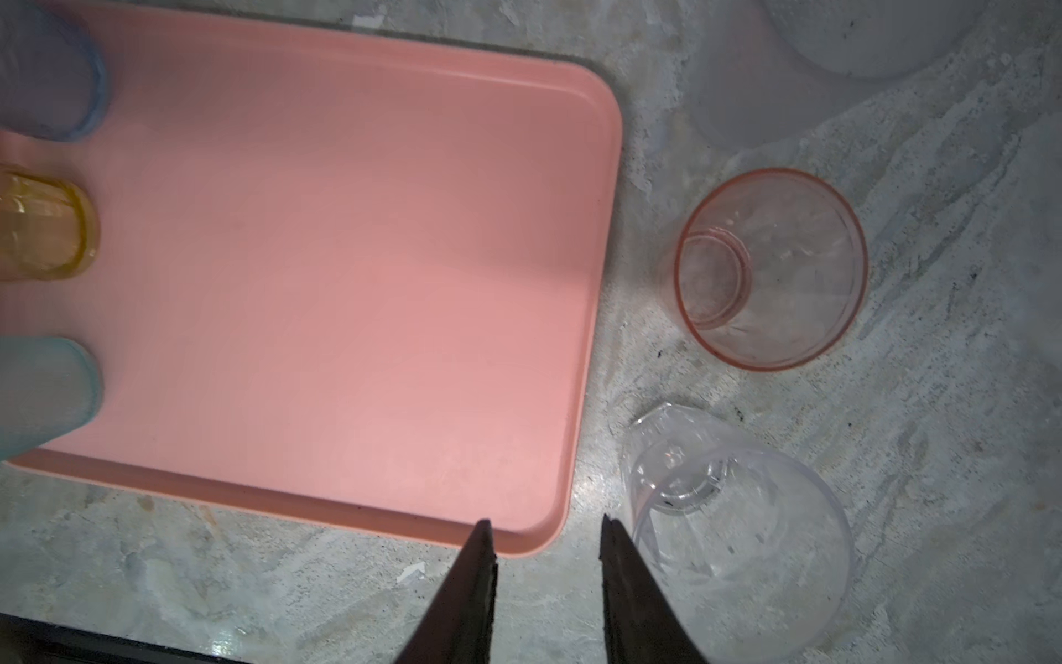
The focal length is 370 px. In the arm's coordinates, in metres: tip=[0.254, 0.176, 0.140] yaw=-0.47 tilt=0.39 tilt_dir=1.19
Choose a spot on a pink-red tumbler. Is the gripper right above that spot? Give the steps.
Pink-red tumbler: pixel (770, 270)
Spot straight below the gripper: (548, 399)
Gap right in the picture ≈ 0.132 m
Gap up in the picture ≈ 0.075 m
Picture right, in the arm's axes = (cos(yaw), sin(yaw)) = (cos(-0.47), sin(-0.47)) = (0.892, -0.453)
Picture up, in the arm's axes = (-sin(yaw), cos(yaw)) = (0.453, 0.892)
Move = gap right × picture right + gap up × picture up = 0.132 × (0.892, -0.453) + 0.075 × (0.453, 0.892) = (0.152, 0.007) m
Target = tip + move = (0.254, 0.176) + (0.152, 0.007) = (0.406, 0.183) m
Length of the move = √(0.152² + 0.007²) = 0.152 m
Lined up (within 0.02 m)? 0.152 ≥ 0.02, so no
